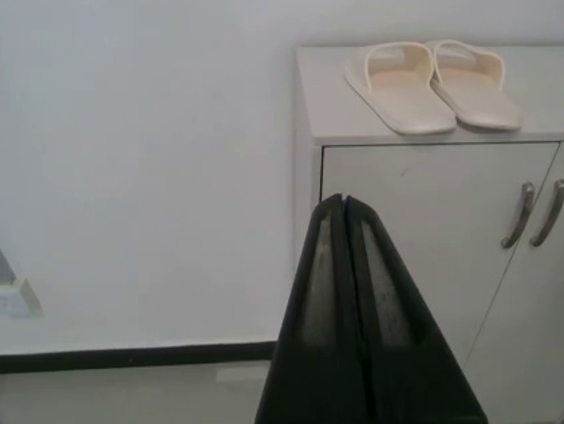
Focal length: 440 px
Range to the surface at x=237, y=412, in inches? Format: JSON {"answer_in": 33.0}
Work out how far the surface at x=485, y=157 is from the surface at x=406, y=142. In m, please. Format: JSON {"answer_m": 0.079}
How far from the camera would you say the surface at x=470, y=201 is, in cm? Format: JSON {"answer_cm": 40.7}
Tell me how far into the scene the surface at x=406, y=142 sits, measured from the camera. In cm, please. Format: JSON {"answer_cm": 36.3}
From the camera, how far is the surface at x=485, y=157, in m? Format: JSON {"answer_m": 0.378}
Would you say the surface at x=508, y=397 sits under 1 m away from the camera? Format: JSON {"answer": true}
